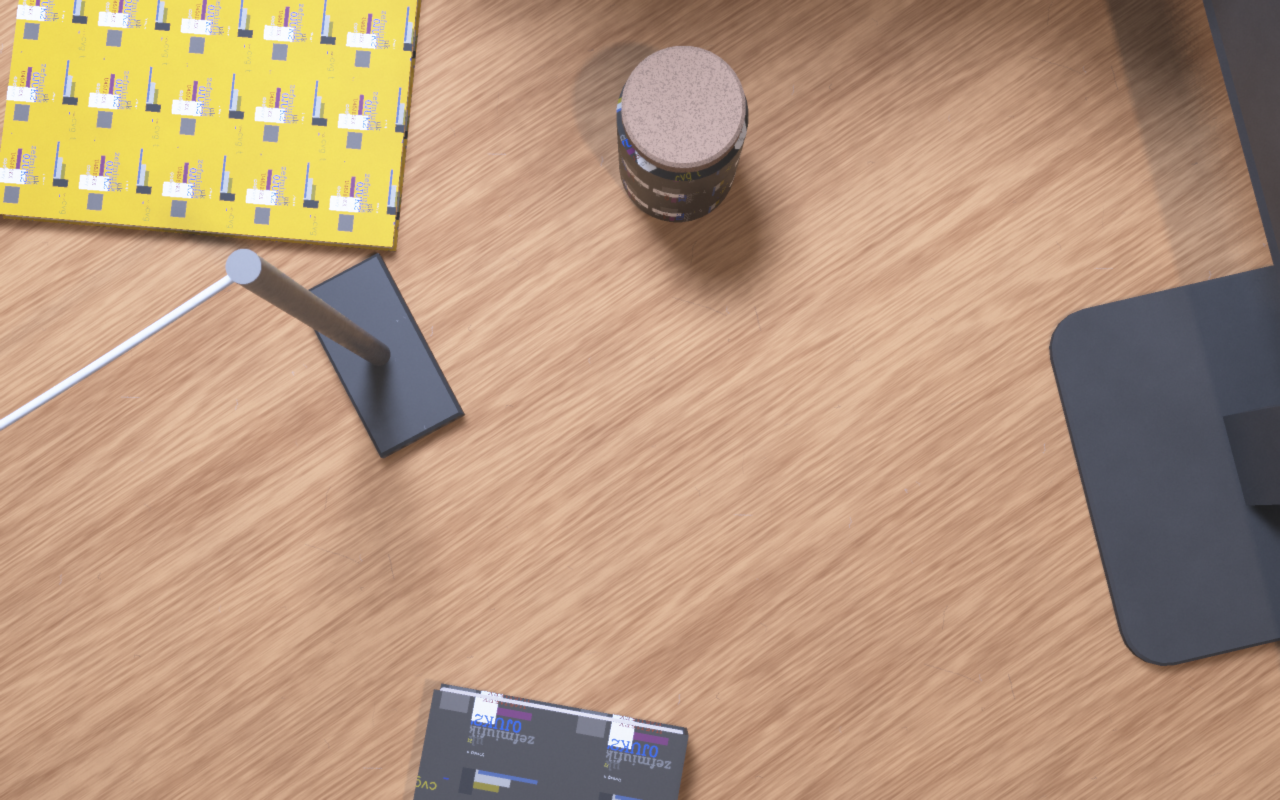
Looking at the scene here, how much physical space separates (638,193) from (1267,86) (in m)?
0.34

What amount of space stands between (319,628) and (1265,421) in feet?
1.85

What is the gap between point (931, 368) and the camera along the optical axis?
3.006 feet

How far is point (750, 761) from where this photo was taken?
897 millimetres

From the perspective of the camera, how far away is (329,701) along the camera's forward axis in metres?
0.90

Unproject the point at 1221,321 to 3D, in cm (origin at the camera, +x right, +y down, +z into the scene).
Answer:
(35.3, -4.8, 90.9)

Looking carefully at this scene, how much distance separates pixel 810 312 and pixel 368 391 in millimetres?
273

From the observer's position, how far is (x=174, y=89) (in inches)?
36.01

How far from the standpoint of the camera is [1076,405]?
0.90 meters

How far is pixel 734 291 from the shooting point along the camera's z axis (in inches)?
36.23

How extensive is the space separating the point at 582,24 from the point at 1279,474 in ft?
1.61

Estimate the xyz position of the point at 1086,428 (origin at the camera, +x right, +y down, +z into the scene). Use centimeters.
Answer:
(26.9, 1.7, 90.3)

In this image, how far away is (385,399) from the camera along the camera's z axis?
90.0 cm

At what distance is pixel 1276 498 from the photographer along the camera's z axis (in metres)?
0.85

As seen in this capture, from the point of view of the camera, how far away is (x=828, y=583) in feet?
2.97

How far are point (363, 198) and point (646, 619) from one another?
30.7cm

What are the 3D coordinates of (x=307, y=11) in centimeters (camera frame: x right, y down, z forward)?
(-20.4, -23.8, 91.9)

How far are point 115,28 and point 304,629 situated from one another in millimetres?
385
